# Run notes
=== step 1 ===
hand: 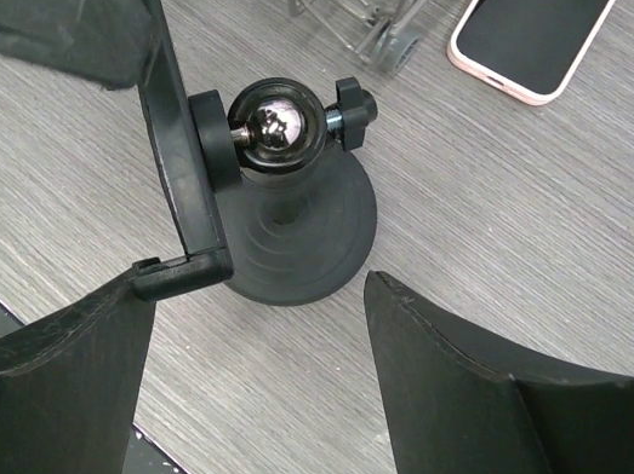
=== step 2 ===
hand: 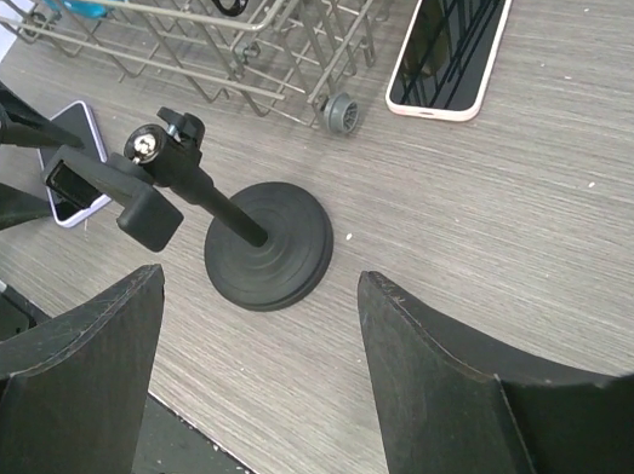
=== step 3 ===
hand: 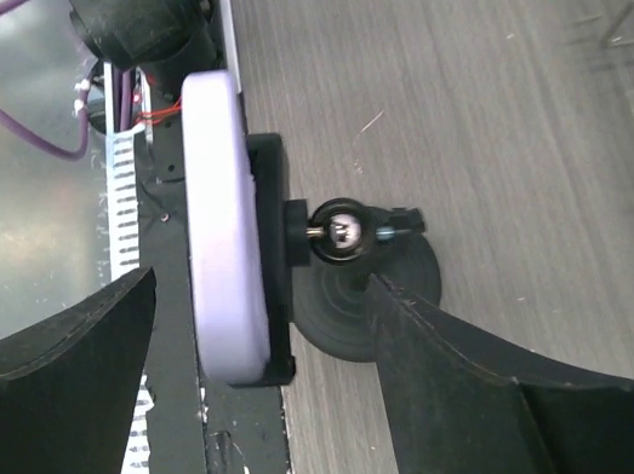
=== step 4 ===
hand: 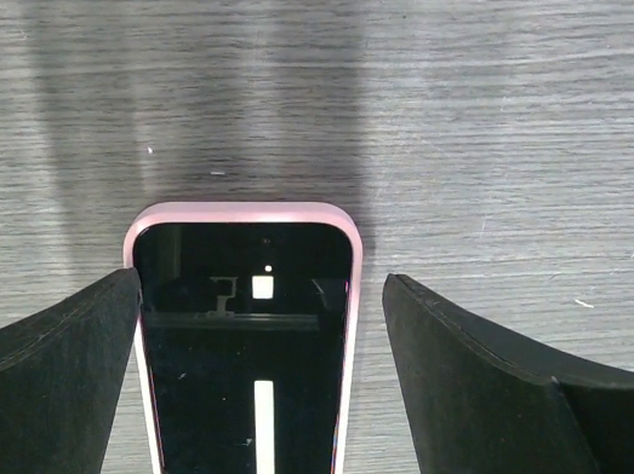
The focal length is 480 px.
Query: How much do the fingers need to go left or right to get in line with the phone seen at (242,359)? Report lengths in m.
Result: Left: 0.006 metres
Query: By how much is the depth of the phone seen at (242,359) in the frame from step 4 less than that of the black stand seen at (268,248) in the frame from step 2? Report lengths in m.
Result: 0.212 metres
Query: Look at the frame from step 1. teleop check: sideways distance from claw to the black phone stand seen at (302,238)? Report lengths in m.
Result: Right: 0.023 metres
